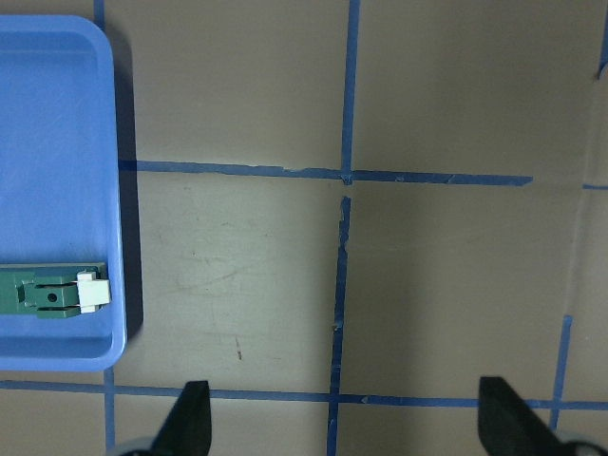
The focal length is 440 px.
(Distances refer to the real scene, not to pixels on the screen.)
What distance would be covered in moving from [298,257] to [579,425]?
1.187 feet

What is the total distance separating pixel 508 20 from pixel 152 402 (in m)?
0.530

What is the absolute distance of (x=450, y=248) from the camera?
0.450 meters

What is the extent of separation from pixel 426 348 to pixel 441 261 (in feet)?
0.311

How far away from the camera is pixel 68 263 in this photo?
441 millimetres

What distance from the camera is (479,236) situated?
448 millimetres

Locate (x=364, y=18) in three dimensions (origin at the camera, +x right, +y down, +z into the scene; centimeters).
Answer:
(5.3, -19.7, 41.5)

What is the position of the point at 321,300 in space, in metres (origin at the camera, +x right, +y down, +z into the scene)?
(0.014, 0.077, 0.458)

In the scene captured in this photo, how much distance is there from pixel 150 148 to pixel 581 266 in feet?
1.491

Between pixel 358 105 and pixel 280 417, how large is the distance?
0.338 meters

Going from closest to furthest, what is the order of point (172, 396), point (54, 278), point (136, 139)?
1. point (54, 278)
2. point (136, 139)
3. point (172, 396)

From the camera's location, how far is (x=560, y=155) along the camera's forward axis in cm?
43.6

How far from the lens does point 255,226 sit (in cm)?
44.5

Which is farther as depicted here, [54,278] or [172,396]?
[172,396]

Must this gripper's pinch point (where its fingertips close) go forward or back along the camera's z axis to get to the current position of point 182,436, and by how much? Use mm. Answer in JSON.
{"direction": "back", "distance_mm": 44}

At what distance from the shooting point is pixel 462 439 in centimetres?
48.4

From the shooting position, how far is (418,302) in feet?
1.505

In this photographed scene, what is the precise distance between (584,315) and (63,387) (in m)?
0.560

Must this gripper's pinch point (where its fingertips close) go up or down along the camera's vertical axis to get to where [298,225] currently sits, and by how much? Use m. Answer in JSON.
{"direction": "up", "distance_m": 0.060}

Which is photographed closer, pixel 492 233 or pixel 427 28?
pixel 427 28

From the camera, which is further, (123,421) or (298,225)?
(123,421)

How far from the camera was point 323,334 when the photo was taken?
0.463 m

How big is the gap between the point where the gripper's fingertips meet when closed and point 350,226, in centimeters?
29.3

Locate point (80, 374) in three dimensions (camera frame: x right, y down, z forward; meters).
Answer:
(-0.243, 0.157, 0.467)

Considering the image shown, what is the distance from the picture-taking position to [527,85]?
0.426m

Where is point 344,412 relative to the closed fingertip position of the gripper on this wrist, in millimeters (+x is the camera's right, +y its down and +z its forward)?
(27, 143, 317)

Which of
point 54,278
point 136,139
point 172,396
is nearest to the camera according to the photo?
point 54,278
